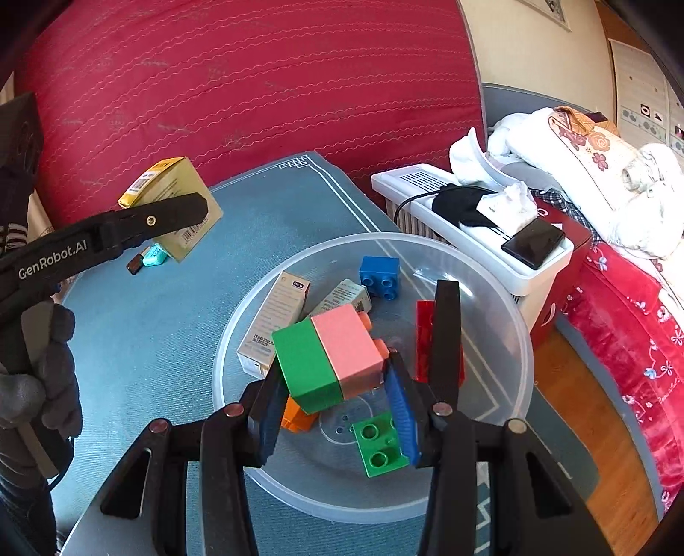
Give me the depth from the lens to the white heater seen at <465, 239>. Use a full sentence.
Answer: The camera's distance to the white heater seen at <465, 239> comes out to 429 millimetres.
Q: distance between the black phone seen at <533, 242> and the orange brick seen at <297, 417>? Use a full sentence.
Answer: The black phone seen at <533, 242> and the orange brick seen at <297, 417> sit about 459 millimetres from each other.
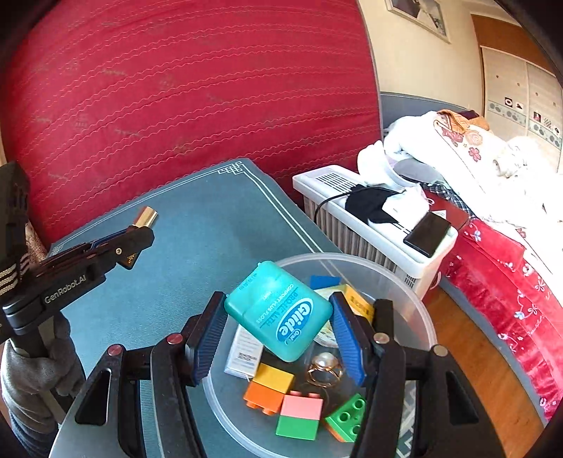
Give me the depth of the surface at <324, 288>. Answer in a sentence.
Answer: The camera's distance to the surface at <324, 288> comes out to 200 millimetres.
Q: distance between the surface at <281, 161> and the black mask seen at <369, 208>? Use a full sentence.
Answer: The surface at <281, 161> and the black mask seen at <369, 208> sit about 407 millimetres from each other.
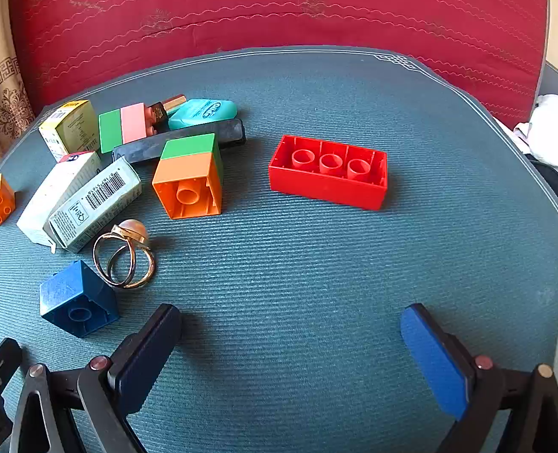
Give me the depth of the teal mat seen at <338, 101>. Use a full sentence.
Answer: The camera's distance to the teal mat seen at <338, 101> comes out to 231 millimetres.
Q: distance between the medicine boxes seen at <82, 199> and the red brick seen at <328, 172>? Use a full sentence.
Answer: The medicine boxes seen at <82, 199> and the red brick seen at <328, 172> sit about 145 millimetres from each other.
